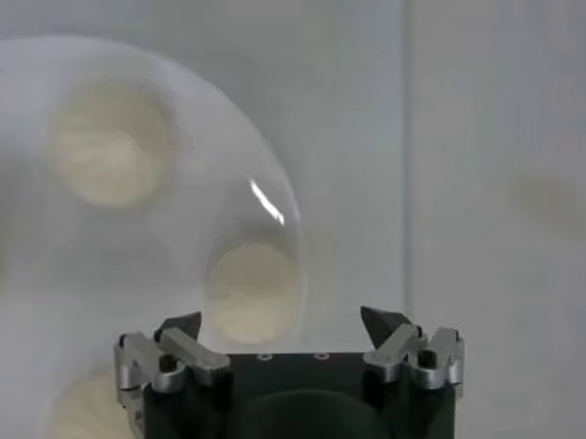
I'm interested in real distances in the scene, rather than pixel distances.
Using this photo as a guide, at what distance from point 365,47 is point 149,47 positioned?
0.823ft

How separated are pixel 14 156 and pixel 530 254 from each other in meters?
0.52

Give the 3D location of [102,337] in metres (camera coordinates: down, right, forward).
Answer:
(0.084, -0.136, 0.268)

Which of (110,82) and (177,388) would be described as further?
(110,82)

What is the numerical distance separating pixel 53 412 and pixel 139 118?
214 mm

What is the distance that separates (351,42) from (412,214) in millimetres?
206

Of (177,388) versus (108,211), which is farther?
(108,211)

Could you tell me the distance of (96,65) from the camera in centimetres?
27.5

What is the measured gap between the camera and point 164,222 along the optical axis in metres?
0.30

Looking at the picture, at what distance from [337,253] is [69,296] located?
248 millimetres

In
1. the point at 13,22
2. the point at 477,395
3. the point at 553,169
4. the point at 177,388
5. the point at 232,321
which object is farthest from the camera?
the point at 553,169

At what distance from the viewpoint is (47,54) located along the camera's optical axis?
10.12 inches

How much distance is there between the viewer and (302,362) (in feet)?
0.53

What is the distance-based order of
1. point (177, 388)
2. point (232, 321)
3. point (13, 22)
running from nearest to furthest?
point (177, 388), point (13, 22), point (232, 321)

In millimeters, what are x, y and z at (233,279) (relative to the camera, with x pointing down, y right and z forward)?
(52, -51, 334)

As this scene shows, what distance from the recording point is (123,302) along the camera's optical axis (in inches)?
10.96

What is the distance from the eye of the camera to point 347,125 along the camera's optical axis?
16.78 inches

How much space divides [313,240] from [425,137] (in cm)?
19.6

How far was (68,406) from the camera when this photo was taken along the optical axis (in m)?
0.25

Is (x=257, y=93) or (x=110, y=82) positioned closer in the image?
(x=110, y=82)

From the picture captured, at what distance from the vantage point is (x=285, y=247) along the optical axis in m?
0.37

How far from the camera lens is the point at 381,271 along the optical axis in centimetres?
44.5

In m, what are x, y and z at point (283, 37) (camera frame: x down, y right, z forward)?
(-0.176, -0.010, 0.382)
